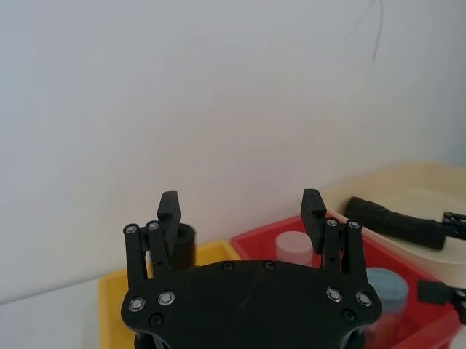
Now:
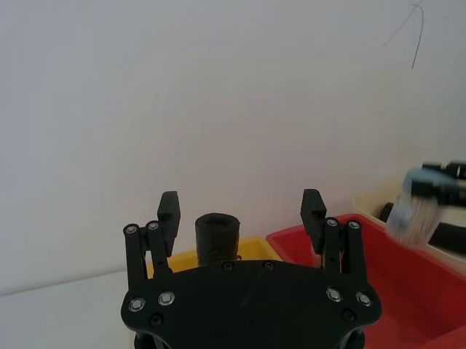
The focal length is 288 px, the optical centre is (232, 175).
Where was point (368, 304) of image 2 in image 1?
on the gripper
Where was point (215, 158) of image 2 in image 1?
[171, 158]
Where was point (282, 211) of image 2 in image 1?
[246, 211]
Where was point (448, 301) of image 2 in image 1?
[408, 297]
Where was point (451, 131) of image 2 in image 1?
[409, 125]
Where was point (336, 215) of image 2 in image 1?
hidden
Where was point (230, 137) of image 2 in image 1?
[187, 135]
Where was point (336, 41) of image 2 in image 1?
[296, 33]
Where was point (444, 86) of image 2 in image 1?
[402, 80]
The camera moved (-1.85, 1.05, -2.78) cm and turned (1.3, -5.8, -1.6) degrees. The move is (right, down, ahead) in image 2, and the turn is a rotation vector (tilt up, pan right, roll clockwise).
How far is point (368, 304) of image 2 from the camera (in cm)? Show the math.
Same point in image 1: it moves with the camera, so can't triangulate
Estimated depth ≈ 10.4 cm
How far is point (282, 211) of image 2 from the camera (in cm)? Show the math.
Same point in image 1: (246, 211)
Lens distortion: small
With the camera's turn undone = (246, 211) rotated by (-1.3, 5.8, 1.6) degrees = (274, 219)
Shift in x = 274 - 282 = -8 px, too small to triangulate
Estimated depth ≈ 55.3 cm
